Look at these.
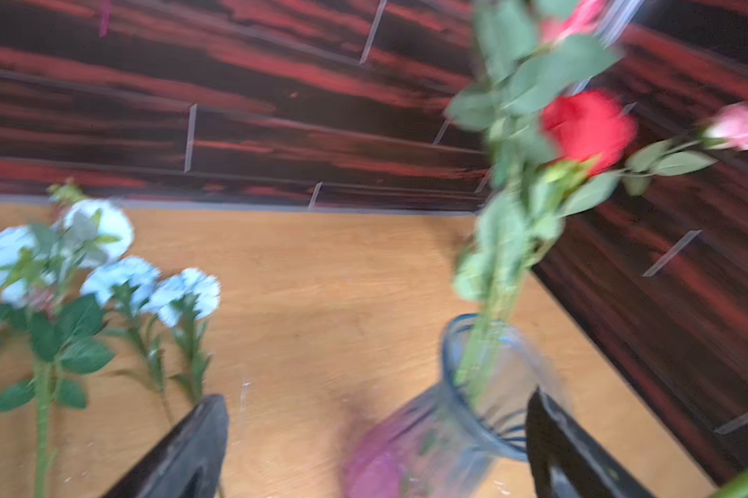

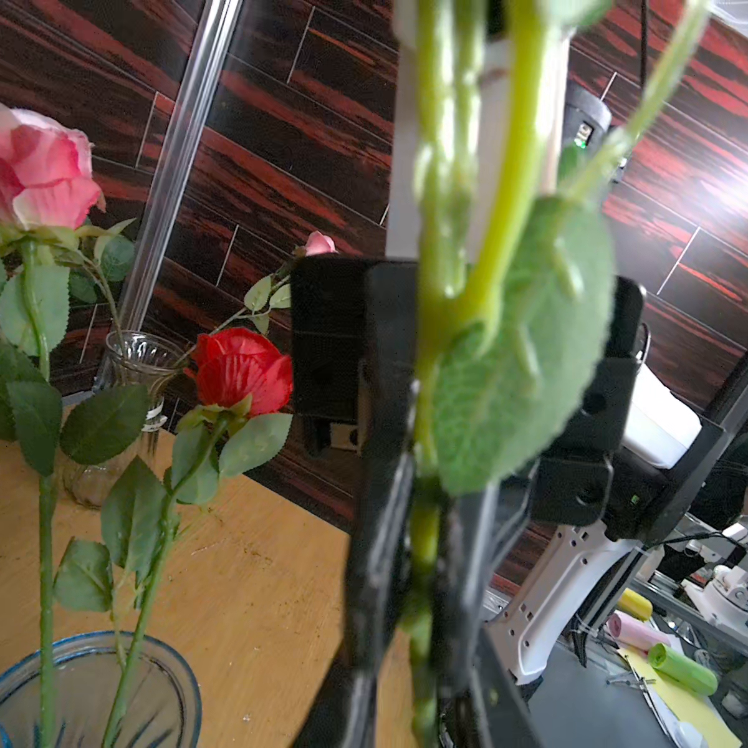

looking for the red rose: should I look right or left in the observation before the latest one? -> Right
